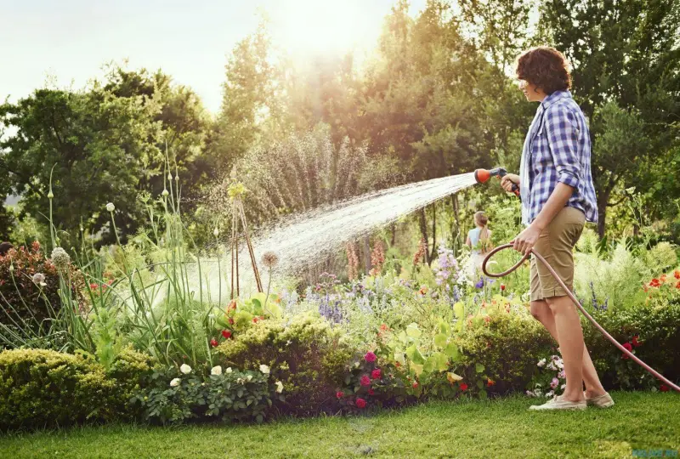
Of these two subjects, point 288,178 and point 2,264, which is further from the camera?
point 288,178

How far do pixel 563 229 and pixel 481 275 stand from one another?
3.40m

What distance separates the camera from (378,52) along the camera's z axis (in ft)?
57.5

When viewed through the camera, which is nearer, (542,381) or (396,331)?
(542,381)

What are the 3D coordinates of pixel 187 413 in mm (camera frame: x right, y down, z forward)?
(-917, 1107, 3758)

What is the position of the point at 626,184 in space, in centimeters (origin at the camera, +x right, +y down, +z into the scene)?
(611, -97, 1336)

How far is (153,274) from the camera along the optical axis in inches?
280

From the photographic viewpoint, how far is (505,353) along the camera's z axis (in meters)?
4.19

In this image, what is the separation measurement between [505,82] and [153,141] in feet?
44.4

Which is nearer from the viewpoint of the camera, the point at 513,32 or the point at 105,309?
the point at 105,309

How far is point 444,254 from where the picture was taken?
6.59 meters

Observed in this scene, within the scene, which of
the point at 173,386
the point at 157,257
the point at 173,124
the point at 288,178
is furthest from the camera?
the point at 173,124

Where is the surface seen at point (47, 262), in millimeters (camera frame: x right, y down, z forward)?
(-2630, 294, 5613)

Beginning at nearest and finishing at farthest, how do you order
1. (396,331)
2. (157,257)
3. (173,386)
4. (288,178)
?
1. (173,386)
2. (396,331)
3. (157,257)
4. (288,178)

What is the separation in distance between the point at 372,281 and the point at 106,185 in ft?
44.7

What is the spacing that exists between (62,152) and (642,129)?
16044mm

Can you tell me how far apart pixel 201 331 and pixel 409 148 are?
1319 cm

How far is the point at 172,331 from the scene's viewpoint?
4188 mm

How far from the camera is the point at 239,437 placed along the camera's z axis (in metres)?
3.51

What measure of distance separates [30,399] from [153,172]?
56.4 feet

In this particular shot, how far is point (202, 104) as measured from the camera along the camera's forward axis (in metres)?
26.5

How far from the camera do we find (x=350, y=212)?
918 centimetres

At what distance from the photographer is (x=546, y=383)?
13.6 ft
